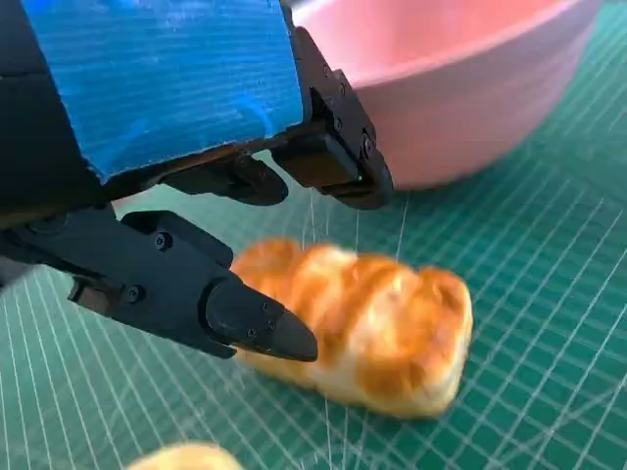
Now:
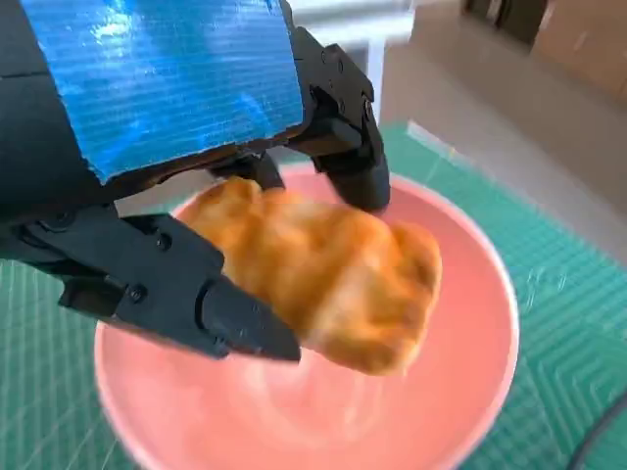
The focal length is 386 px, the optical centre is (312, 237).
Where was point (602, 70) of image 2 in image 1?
out of view
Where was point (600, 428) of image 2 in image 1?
out of view
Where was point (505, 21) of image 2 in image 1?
out of view
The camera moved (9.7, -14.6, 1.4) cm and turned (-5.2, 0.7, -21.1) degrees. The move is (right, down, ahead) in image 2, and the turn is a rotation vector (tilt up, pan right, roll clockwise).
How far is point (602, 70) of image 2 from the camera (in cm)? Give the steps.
Same point in image 1: out of view, so can't triangulate
Estimated depth ≈ 179.3 cm
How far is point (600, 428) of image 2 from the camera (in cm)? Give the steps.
Same point in image 1: out of view, so can't triangulate
Estimated depth ≈ 22.0 cm
